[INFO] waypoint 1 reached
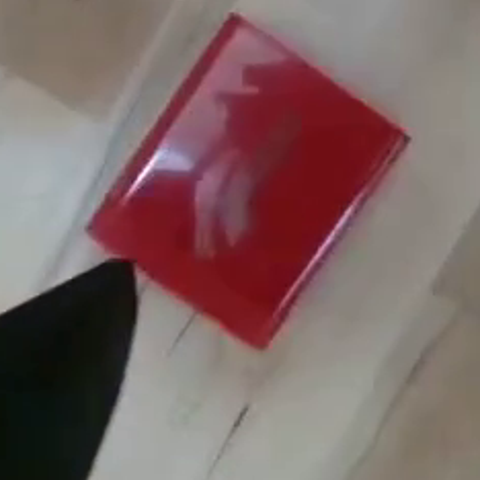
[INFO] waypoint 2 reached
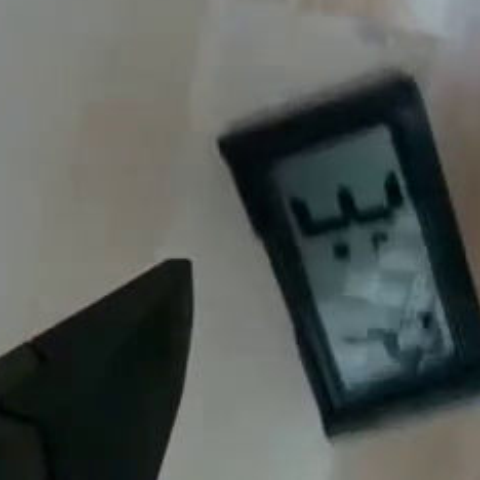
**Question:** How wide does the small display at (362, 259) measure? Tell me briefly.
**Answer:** Maybe 3.4 cm.

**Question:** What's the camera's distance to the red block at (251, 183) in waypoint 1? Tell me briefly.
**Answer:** Somewhere near 14.0 cm.

